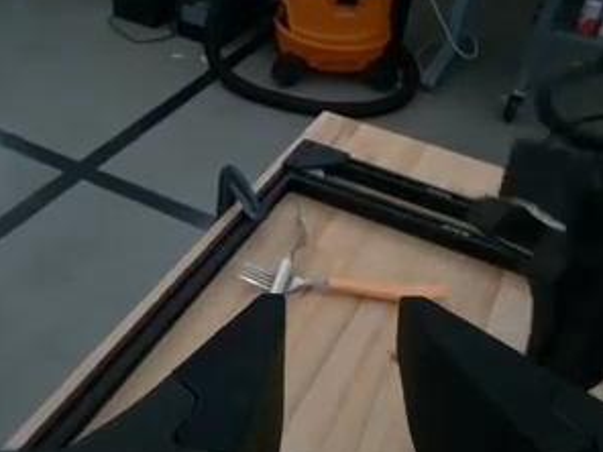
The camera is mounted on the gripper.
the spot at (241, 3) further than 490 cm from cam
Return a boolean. false
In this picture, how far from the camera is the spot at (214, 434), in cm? 6.2 cm
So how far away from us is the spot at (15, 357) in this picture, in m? 1.569 m
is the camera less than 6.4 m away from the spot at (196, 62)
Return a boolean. true
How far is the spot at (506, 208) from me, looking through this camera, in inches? 14.9 in
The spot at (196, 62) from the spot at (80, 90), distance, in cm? 53.0 cm
